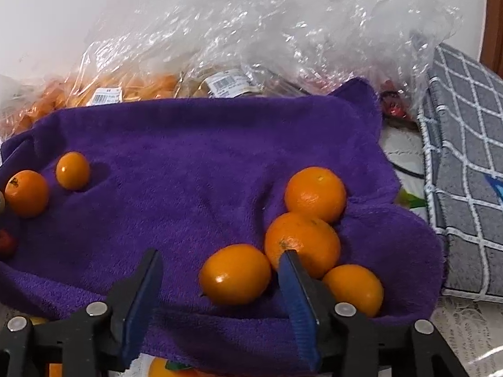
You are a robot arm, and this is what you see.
Looking at the orange at pixel x=234, y=274, would the crumpled plastic bags at pixel x=260, y=26 have to come closer to the camera or go farther from it to end up there?
(A) closer
(B) farther
A
if the fingers only open to 0.021 m, is the orange at pixel x=234, y=274 narrow enough for them?
(A) No
(B) Yes
A
Camera directions only: what left/right, up/down and forward/back move takes the crumpled plastic bags at pixel x=260, y=26 to the purple towel at pixel x=196, y=167?
(A) 0.066 m right / 0.169 m up / 0.052 m back
(B) 0.066 m left / 0.169 m down / 0.052 m back
(C) 0.066 m left / 0.169 m up / 0.052 m back
(D) 0.066 m right / 0.169 m down / 0.052 m back
B
